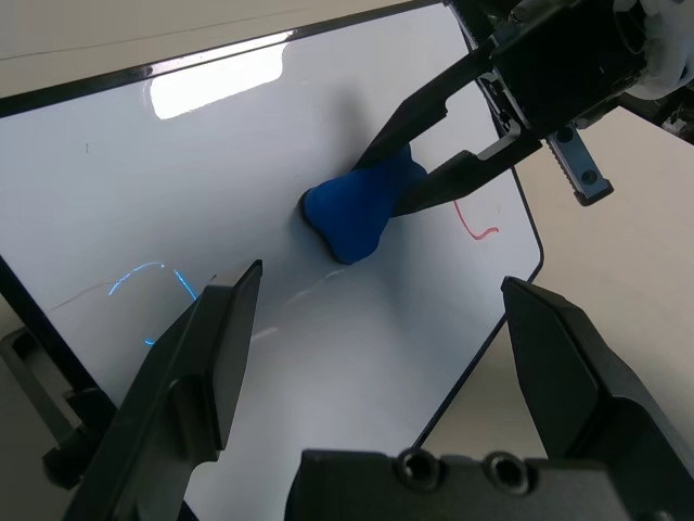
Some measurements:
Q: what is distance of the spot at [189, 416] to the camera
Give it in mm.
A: 82 mm
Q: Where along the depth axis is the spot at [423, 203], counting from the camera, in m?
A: 0.222 m
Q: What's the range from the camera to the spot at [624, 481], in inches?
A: 3.1 in
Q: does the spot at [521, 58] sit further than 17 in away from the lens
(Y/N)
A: N
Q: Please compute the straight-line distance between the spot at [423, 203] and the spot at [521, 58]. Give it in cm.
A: 7.8 cm
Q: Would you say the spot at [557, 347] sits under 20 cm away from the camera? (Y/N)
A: Y
